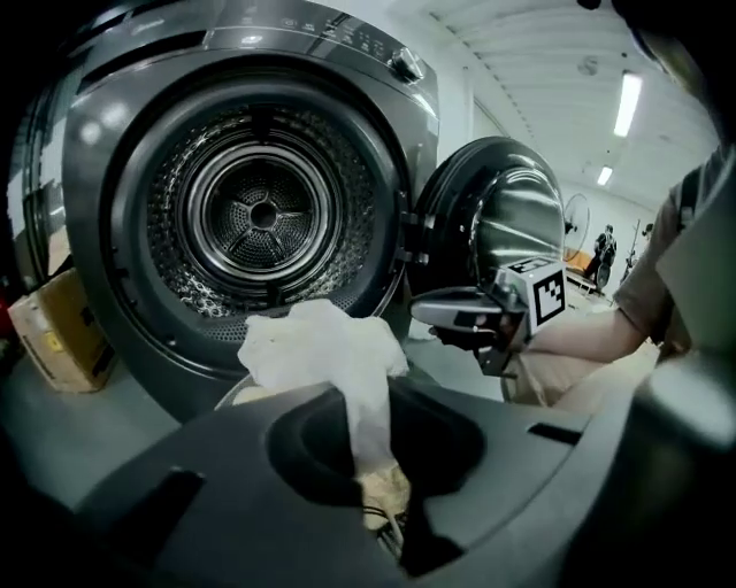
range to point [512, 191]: 23.2 cm
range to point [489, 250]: 26.3 cm
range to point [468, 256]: 26.3 cm
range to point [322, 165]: 53.7 cm
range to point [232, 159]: 38.5 cm
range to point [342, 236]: 66.9 cm
